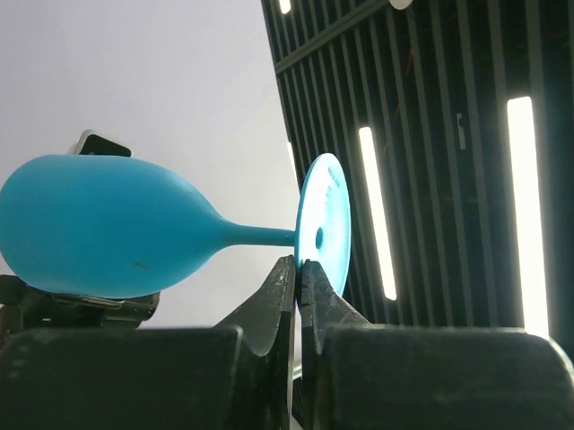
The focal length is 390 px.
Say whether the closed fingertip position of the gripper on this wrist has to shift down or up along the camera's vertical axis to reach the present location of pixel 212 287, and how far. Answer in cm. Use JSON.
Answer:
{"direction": "down", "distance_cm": 14.8}

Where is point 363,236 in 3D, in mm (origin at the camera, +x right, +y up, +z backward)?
(524, -148, -2620)

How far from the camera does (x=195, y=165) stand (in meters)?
0.86

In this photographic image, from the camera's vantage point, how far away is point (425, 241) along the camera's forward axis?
2.12m

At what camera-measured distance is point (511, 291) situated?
5.667 ft

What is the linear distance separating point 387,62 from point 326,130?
28.11 inches

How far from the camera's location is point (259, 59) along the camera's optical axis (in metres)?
0.90

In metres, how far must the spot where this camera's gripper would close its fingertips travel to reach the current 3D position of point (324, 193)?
0.03

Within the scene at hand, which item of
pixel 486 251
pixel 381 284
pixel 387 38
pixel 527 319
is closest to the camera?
pixel 527 319

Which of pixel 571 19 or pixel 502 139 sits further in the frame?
pixel 502 139

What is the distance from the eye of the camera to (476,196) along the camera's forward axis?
70.20 inches

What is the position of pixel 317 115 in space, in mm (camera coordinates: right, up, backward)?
(219, 716, -2770)

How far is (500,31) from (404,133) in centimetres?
70.2

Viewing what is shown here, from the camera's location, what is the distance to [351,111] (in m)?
2.43

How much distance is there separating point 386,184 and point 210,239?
2255 mm

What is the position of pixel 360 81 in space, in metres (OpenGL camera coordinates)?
(0.438, 0.799, -2.290)

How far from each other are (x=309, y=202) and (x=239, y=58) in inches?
32.37

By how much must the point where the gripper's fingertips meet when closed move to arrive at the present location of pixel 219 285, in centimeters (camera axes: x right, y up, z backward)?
(-16.0, -14.5, -76.2)

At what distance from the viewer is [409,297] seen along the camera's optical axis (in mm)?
2360

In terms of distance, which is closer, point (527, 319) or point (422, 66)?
point (527, 319)

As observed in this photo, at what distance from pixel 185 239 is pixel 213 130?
764 mm

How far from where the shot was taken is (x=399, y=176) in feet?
7.18

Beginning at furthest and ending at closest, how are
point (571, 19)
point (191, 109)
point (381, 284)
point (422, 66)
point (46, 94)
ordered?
point (381, 284), point (422, 66), point (571, 19), point (191, 109), point (46, 94)

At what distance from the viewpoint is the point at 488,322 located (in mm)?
1877

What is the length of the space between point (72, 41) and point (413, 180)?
1.72 metres

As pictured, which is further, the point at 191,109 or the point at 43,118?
the point at 191,109

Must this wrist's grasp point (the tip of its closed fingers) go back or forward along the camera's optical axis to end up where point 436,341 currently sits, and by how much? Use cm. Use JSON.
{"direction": "back", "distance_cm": 11.7}
